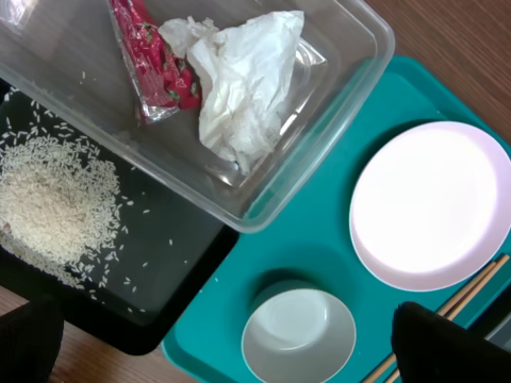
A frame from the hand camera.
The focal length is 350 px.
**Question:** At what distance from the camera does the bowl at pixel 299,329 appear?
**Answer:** About 40.7 cm

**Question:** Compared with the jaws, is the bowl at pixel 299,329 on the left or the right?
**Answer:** Right

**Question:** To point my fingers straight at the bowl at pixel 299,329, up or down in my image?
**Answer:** Down

